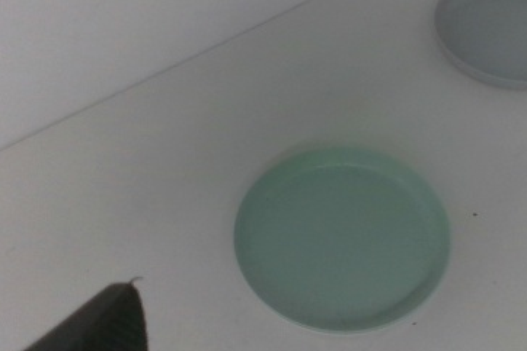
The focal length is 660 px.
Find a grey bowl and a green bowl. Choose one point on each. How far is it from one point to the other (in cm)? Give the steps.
Grey bowl: pixel (517, 25), depth ≈ 75.1 cm
Green bowl: pixel (342, 238), depth ≈ 59.1 cm
Offset in the image plane ≈ 30.1 cm
Depth offset = 75.1 - 59.1 = 16.0 cm
Total distance = √(offset in the image plane² + depth offset²) = √(30.1² + 16.0²) = 34.1 cm
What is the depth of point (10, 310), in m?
0.55
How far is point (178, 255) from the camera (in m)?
0.58
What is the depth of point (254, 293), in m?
0.56
